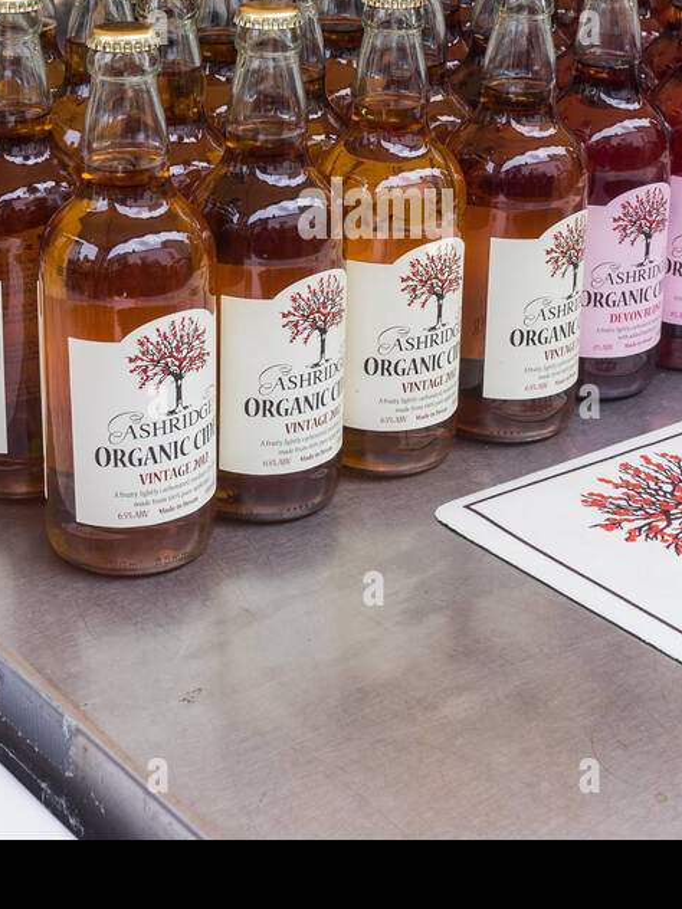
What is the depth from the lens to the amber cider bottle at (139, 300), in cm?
76.4
